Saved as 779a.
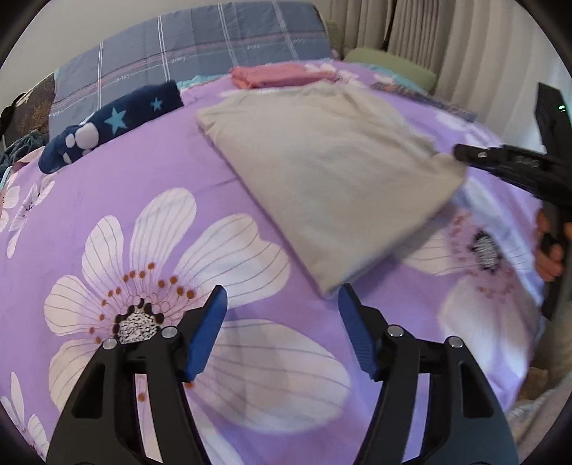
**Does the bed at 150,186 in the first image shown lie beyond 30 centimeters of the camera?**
Nope.

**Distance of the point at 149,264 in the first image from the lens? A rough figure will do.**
15 centimeters.

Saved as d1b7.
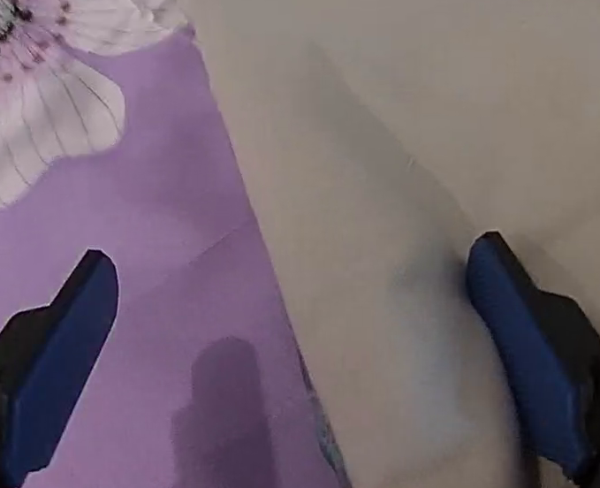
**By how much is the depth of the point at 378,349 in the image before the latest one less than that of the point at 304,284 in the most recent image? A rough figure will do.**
5 centimeters.

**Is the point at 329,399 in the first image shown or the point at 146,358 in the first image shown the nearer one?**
The point at 146,358 in the first image shown.

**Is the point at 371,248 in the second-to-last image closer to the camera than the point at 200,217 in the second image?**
Yep.

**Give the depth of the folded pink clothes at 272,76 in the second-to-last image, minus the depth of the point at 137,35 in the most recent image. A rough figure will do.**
15 centimeters.

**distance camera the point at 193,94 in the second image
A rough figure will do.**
22 centimeters.

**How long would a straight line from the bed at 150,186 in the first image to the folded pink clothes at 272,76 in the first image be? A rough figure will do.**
37 centimeters.

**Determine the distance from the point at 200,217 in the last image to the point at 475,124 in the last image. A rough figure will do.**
9 centimeters.

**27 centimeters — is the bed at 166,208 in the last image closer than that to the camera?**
Yep.

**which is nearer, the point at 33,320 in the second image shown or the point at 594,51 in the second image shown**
The point at 33,320 in the second image shown.

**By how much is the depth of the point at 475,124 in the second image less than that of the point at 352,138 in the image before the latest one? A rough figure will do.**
9 centimeters.

